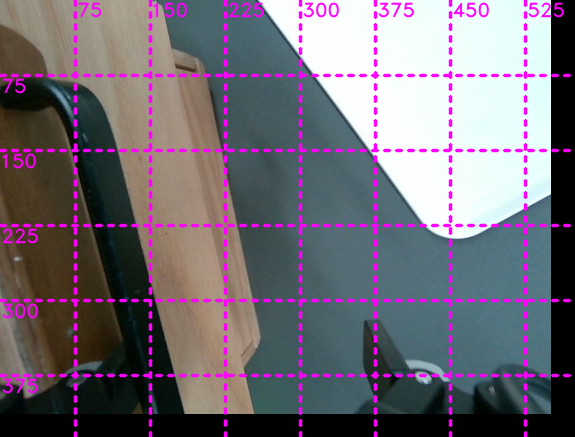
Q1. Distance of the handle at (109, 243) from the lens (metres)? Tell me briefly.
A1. About 0.107 metres.

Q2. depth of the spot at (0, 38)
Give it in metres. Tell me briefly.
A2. Maybe 0.120 metres.

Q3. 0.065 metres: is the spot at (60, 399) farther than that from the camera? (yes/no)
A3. Yes.

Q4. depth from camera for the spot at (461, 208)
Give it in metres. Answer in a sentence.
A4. It's roughly 0.315 metres from the lens.

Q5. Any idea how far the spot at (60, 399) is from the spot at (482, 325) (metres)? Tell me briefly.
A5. Roughly 0.358 metres.

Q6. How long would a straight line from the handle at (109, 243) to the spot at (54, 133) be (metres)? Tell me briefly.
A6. Somewhere around 0.059 metres.

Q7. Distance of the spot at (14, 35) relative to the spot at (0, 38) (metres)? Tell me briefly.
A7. Estimated: 0.005 metres.

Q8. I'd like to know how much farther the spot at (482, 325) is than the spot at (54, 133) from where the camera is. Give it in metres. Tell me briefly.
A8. Around 0.197 metres deeper.

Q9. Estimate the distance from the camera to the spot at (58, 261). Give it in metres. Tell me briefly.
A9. 0.129 metres or so.

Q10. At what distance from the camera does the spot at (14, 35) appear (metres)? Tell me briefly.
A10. Close to 0.124 metres.

